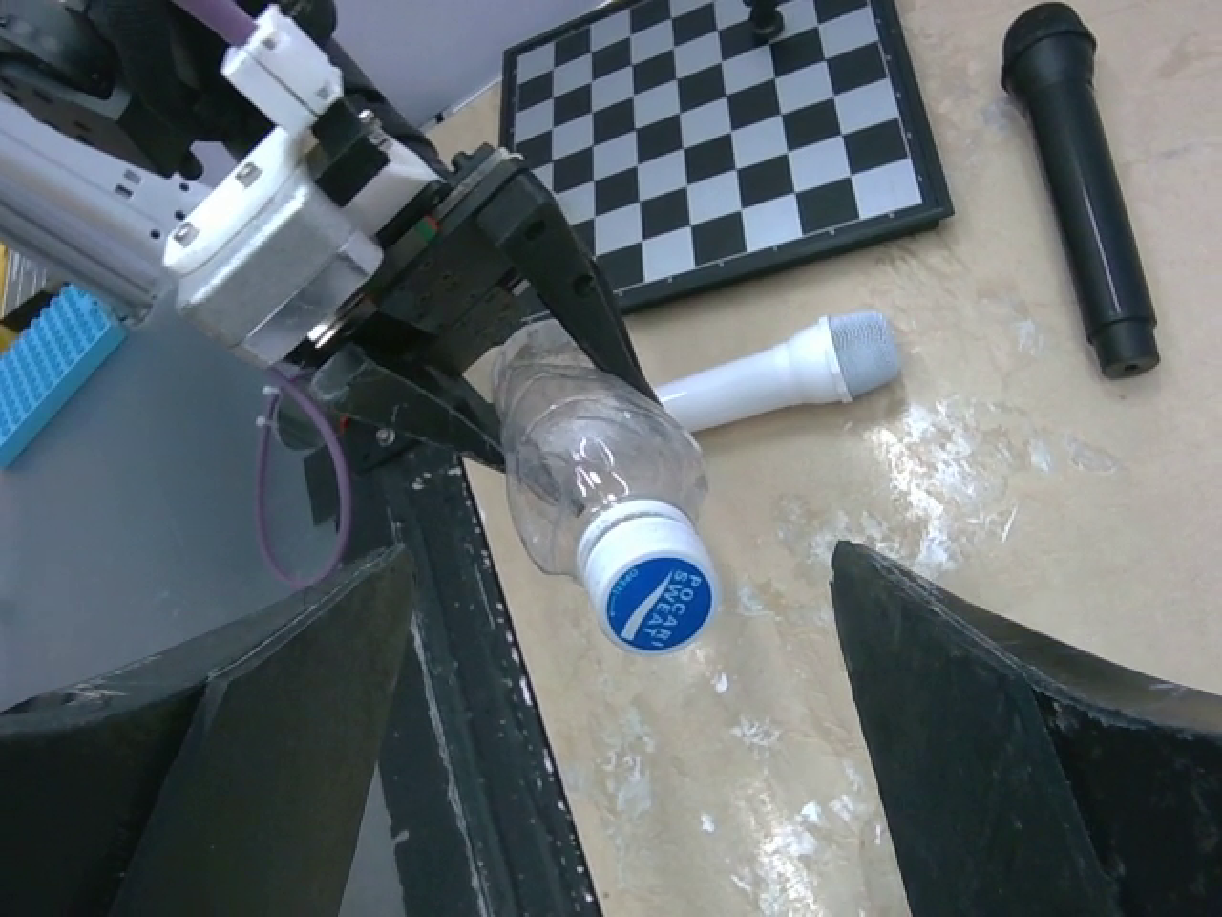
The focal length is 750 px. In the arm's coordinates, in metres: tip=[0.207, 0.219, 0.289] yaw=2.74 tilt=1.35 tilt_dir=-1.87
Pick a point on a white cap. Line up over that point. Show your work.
White cap: pixel (646, 572)
Where the gripper would land: (649, 583)
Error right in the image ≈ -0.001 m
Error up in the image ≈ 0.002 m
Image right, in the arm's axes = (cos(yaw), sin(yaw)) = (cos(2.74), sin(2.74)) = (-0.920, 0.391)
Image up, in the arm's axes = (-sin(yaw), cos(yaw)) = (-0.391, -0.920)
Move = error right * image right + error up * image up = -0.001 * (-0.920, 0.391) + 0.002 * (-0.391, -0.920) = (0.000, -0.002) m
Goal = tip + move = (0.207, 0.219) + (0.000, -0.002) = (0.207, 0.217) m
Length of the move = sqrt(0.000^2 + (-0.002)^2) = 0.002 m
Lined up before the move (within 0.02 m)? 0.002 < 0.02, so yes
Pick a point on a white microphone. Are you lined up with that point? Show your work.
White microphone: pixel (842, 358)
Where the gripper would land: (649, 583)
Error right in the image ≈ 0.029 m
Error up in the image ≈ 0.179 m
Image right, in the arm's axes = (cos(yaw), sin(yaw)) = (cos(2.74), sin(2.74)) = (-0.920, 0.391)
Image up, in the arm's axes = (-sin(yaw), cos(yaw)) = (-0.391, -0.920)
Move = error right * image right + error up * image up = 0.029 * (-0.920, 0.391) + 0.179 * (-0.391, -0.920) = (-0.097, -0.153) m
Goal = tip + move = (0.207, 0.219) + (-0.097, -0.153) = (0.110, 0.066) m
Length of the move = sqrt((-0.097)^2 + (-0.153)^2) = 0.181 m
Lined up (within 0.02 m)? 0.181 >= 0.02, so no
